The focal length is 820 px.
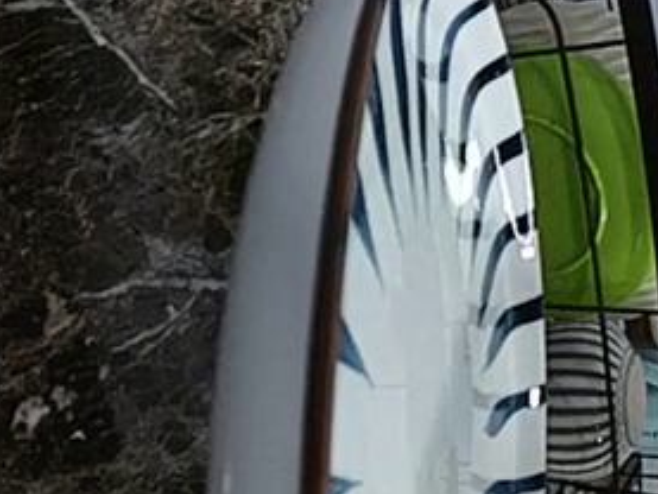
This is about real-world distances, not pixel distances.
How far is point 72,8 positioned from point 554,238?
0.845 feet

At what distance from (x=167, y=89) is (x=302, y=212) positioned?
0.256 meters

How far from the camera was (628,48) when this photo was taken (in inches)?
13.30

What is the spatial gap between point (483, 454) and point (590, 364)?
259 mm

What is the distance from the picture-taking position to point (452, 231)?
0.582 ft

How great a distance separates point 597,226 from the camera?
0.388 meters

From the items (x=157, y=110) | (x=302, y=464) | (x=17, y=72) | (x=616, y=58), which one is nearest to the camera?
(x=302, y=464)

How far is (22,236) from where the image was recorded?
10.26 inches

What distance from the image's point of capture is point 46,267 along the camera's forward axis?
26.8cm

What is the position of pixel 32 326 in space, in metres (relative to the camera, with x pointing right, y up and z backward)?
(-0.100, -0.028, -0.263)

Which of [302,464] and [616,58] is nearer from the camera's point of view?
[302,464]

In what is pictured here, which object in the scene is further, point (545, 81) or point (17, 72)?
point (545, 81)

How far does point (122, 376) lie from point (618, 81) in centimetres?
25.9

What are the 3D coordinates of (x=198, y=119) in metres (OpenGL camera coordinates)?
(-0.053, 0.052, -0.327)

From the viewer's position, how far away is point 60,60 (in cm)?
27.2

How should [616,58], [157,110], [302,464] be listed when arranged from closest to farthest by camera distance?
[302,464] → [157,110] → [616,58]

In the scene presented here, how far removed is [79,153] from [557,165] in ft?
0.753

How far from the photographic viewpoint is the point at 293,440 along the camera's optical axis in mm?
65

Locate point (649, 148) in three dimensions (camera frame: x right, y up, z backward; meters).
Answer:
(0.145, 0.042, -0.348)

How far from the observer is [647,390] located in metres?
0.482

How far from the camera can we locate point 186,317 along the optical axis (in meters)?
0.321

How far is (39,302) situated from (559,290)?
26.1 centimetres

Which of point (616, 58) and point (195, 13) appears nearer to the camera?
point (195, 13)
